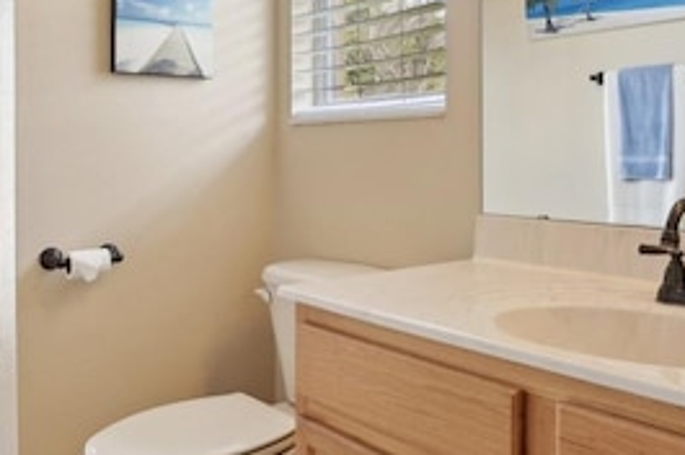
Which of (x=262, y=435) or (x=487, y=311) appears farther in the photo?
(x=262, y=435)

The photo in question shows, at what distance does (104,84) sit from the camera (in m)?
1.93

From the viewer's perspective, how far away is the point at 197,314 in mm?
2186

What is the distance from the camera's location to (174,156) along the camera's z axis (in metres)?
2.09

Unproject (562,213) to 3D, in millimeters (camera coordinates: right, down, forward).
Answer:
(471, -36, 1538)

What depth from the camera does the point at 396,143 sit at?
189 centimetres

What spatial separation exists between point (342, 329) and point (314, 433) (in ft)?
0.72

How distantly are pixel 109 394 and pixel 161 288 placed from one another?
0.32 meters

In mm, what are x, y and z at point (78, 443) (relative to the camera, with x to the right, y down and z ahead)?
(-711, 571, 1990)

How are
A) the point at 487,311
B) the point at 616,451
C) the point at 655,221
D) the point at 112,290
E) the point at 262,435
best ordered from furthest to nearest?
the point at 112,290 → the point at 262,435 → the point at 655,221 → the point at 487,311 → the point at 616,451

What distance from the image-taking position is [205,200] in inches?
85.5

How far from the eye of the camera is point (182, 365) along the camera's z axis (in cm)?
217

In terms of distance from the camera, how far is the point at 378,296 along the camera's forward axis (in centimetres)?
129

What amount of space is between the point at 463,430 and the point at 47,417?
1.30 meters

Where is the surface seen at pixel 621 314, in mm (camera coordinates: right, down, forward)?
(472, 141, 1228)

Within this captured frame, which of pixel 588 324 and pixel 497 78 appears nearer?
pixel 588 324

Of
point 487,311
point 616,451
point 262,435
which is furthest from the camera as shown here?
point 262,435

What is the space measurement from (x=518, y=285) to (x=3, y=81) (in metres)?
1.40

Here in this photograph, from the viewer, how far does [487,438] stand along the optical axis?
1.03 m

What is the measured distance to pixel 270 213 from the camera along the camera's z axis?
2.32 meters

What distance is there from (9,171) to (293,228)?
2.73ft

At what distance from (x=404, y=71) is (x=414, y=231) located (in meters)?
0.43

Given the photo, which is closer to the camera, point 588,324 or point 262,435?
point 588,324
